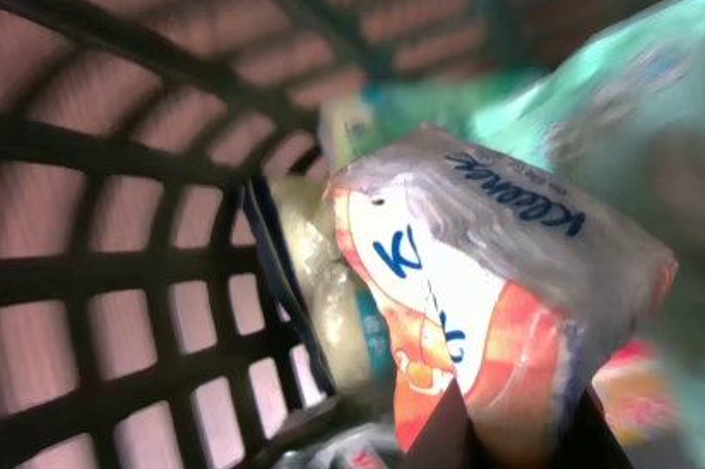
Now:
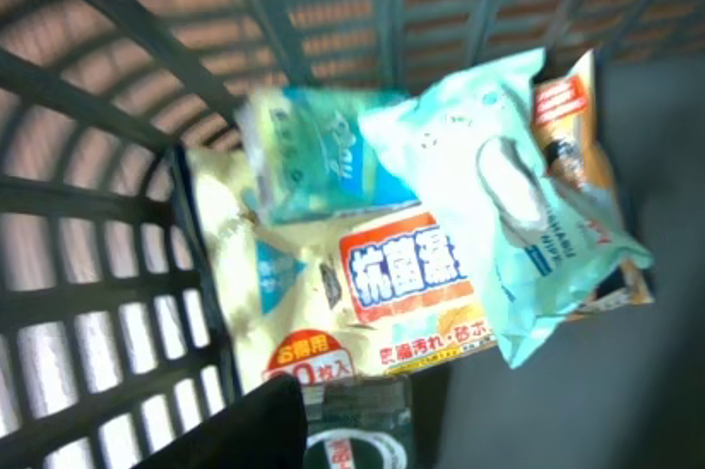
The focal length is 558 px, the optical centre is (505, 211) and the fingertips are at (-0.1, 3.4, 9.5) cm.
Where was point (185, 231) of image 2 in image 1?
[277, 281]
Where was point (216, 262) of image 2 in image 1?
[316, 316]
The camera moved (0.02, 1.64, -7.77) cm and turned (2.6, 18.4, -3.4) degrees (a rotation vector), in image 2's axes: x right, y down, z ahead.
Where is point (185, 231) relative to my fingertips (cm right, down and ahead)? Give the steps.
In image 1: (277, 281)
Lens distortion: small
Without the rotation = (277, 281) rotated by (-2.6, -18.4, 3.4) degrees = (18, 303)
Shift in x = 18 - 185 = -167 px
Pixels from centre = 18 - 505 = -487 px
Depth = (focal length × move right - pixels from centre × move ahead) / shift = (558 × 0.02 - (-487) × (-7.77)) / (-167) = (11.16 - 3783.99) / (-167) = -3772.83 / (-167) = 22.6 cm
Right of the camera = (x - centre x) × depth / focal length = (185 - 505) × 22.6 / 558 = -13.0 cm
Down from the camera = (y - centre y) × depth / focal length = (231 - 211) × 22.6 / 558 = 0.8 cm
Offset = (right, down, depth) - fingertips = (-13.0, 0.8, 22.6) - (-0.1, 3.4, 9.5) = (-12.9, -2.6, 13.1) cm
If I closed now, would that point be between the fingertips? no
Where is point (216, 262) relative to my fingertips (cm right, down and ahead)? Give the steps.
In image 1: (316, 316)
Lens distortion: small
Without the rotation = (316, 316) rotated by (-2.6, -18.4, 3.4) degrees = (71, 346)
Shift in x = 71 - 216 = -145 px
Pixels from centre = 71 - 505 = -434 px
Depth = (focal length × move right - pixels from centre × move ahead) / shift = (558 × 0.02 - (-434) × (-7.77)) / (-145) = (11.16 - 3372.18) / (-145) = -3361.02 / (-145) = 23.2 cm
Right of the camera = (x - centre x) × depth / focal length = (216 - 505) × 23.2 / 558 = -12.0 cm
Down from the camera = (y - centre y) × depth / focal length = (262 - 211) × 23.2 / 558 = 2.1 cm
Offset = (right, down, depth) - fingertips = (-12.0, 2.1, 23.2) - (-0.1, 3.4, 9.5) = (-11.9, -1.3, 13.7) cm
If I closed now, would that point be between the fingertips? no
